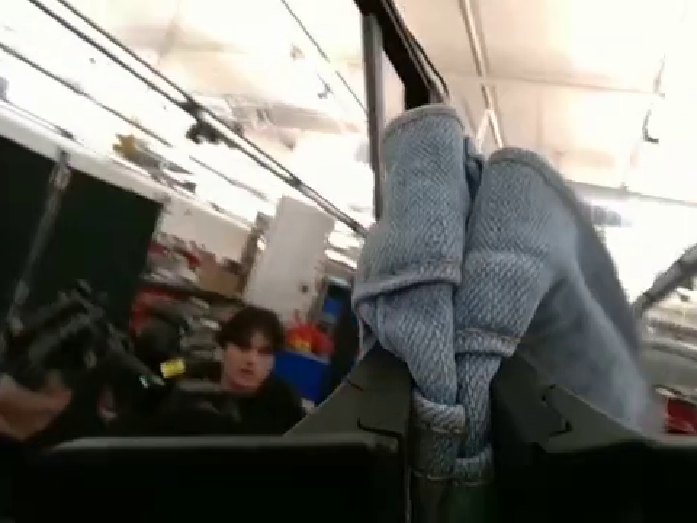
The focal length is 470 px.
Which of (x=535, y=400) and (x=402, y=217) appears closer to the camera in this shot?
(x=535, y=400)

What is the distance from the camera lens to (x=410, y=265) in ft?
0.283

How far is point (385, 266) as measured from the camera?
8.9 centimetres

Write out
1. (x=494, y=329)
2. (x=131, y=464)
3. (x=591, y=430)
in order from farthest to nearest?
(x=494, y=329), (x=591, y=430), (x=131, y=464)

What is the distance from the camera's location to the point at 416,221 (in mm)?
89

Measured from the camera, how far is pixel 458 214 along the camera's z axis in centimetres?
9.1

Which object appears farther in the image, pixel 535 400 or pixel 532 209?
pixel 532 209

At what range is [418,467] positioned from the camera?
0.248 ft

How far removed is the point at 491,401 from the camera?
74 mm

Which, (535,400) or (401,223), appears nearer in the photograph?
(535,400)

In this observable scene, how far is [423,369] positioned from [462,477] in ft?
0.060

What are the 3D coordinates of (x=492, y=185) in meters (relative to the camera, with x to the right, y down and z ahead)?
(0.030, -0.016, 0.094)

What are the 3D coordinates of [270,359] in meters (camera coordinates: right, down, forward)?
(-0.240, 0.309, 1.505)

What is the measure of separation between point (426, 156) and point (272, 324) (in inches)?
57.68

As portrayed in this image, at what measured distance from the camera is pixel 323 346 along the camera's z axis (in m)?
2.482

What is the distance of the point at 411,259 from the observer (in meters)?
0.087

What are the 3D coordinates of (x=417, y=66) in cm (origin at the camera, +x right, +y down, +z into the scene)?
(10.4, -29.1, 69.2)

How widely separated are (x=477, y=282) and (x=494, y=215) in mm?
15

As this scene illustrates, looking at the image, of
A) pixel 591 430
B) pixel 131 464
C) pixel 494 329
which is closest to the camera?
pixel 131 464

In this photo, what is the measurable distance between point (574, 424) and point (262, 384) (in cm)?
151.9

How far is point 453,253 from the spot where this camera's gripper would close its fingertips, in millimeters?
29

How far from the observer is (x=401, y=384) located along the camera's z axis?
0.073 m

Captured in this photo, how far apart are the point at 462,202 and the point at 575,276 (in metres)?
0.033

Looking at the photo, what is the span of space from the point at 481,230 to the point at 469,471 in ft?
0.145

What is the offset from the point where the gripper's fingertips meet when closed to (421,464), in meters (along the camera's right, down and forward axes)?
(-0.009, 0.014, -0.032)
